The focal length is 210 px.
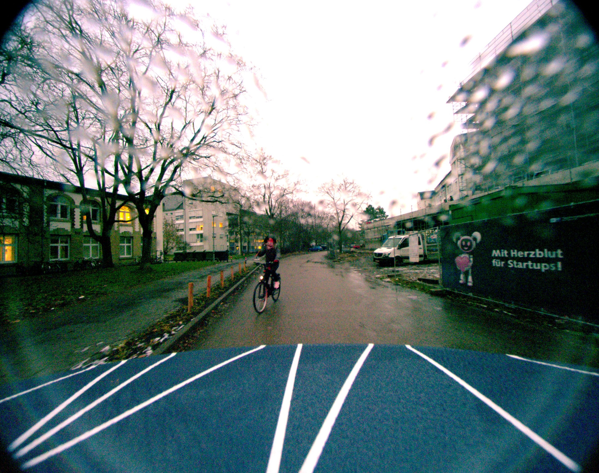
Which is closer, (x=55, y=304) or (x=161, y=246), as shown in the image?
(x=55, y=304)

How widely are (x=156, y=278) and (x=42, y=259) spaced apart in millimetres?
15169

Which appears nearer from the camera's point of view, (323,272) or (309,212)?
(323,272)

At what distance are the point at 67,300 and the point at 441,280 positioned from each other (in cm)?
1148

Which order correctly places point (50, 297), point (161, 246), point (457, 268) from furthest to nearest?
point (161, 246) → point (50, 297) → point (457, 268)

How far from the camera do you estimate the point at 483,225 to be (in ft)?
19.8

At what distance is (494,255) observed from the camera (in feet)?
14.9

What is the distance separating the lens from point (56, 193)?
59.8 feet

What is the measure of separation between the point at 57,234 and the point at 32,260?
2523mm

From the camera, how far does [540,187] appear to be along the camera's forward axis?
51.1 ft

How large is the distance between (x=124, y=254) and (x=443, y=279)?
2933 cm

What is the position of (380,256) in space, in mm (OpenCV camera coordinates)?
(5877, 1298, 15508)

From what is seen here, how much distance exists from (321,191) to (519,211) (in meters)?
23.6

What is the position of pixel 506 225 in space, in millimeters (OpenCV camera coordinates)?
(4180, -275, 4263)

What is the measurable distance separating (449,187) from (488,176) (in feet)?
129

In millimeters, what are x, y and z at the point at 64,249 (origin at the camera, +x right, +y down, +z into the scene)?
(-21132, 942, 18818)

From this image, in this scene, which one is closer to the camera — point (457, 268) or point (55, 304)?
point (457, 268)

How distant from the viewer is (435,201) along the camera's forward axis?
245 feet

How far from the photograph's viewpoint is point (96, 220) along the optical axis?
21000 mm

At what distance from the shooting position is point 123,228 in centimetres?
2287

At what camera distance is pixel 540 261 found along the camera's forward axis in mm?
3688

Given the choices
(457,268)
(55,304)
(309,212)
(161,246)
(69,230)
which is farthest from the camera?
(309,212)

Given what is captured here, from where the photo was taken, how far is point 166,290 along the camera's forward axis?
7.86 metres
